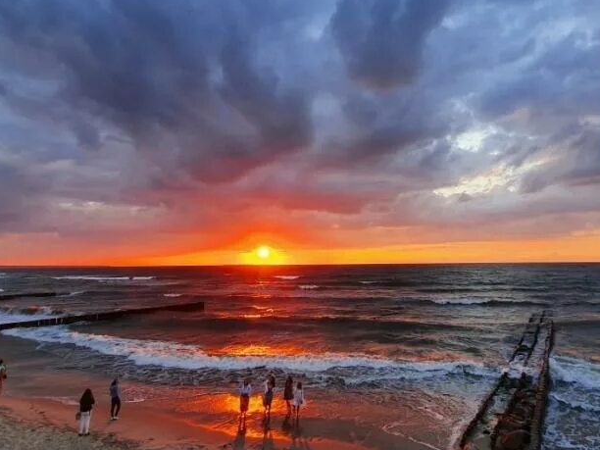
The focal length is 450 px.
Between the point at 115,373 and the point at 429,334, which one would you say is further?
the point at 429,334

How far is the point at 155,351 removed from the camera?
105 feet

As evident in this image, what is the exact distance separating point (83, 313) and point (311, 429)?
4727cm

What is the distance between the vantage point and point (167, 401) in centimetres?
2041

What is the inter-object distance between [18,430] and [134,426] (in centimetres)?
340

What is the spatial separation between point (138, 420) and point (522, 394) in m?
15.6

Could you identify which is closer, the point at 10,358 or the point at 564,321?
the point at 10,358

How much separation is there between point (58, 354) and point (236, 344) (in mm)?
11145

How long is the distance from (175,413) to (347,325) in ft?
85.5

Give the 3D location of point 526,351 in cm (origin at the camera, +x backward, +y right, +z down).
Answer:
(-2883, 1522, 850)

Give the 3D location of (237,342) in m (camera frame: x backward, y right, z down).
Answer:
(-35.78, -4.46, 8.94)

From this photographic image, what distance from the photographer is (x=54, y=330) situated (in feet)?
141

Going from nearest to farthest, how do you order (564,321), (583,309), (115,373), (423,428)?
(423,428)
(115,373)
(564,321)
(583,309)

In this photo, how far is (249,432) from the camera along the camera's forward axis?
16198mm

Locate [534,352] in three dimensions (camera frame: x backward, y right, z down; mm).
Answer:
(-28528, 15610, 8494)

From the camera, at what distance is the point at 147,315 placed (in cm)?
5609

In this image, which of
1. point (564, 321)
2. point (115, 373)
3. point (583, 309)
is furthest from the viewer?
point (583, 309)

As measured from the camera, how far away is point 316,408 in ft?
62.2

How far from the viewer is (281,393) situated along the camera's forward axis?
829 inches

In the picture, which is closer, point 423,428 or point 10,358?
point 423,428

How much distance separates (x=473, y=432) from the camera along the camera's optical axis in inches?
610

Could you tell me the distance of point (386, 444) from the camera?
14983mm

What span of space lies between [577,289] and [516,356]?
5837 centimetres
